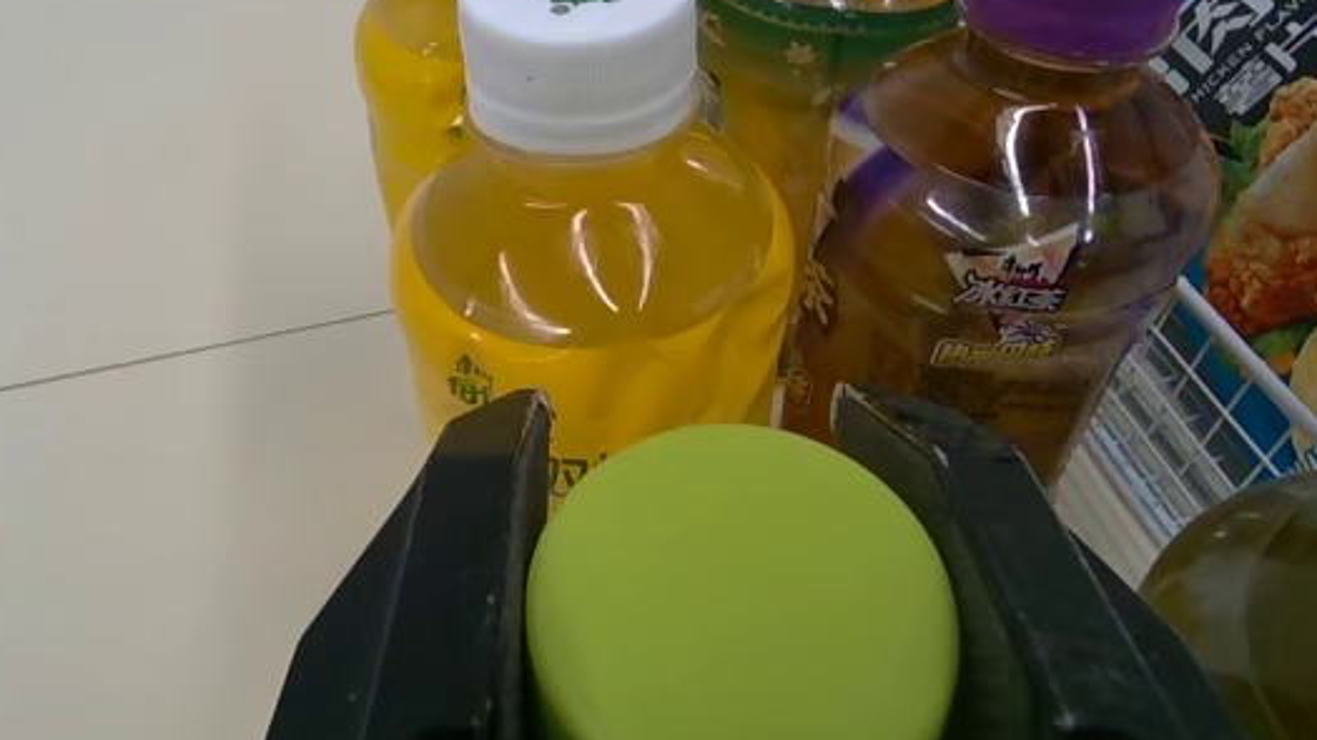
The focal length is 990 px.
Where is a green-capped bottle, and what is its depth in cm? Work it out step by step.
Pixel: (738, 676)
Opposite edges: (533, 674), (957, 674)
Span in pixels = 957 − 533 = 424 px
Actual span ≈ 2.8 cm
Distance from the camera = focal length × actual span / span in pixels = 990 × 2.8 / 424 = 6.5 cm
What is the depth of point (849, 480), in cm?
7.6
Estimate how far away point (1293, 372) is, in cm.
21.4
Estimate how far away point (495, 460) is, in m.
0.079
